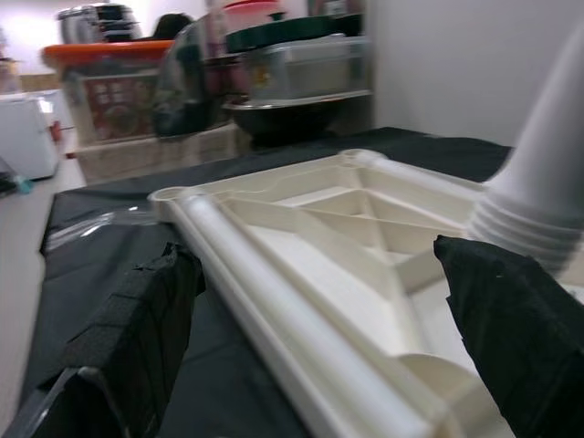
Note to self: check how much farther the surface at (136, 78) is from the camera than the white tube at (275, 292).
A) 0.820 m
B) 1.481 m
A) 0.820 m
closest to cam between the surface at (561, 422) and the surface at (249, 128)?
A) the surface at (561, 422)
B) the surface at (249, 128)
A) the surface at (561, 422)
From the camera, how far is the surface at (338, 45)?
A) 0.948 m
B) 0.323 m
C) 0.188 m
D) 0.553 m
A) 0.948 m
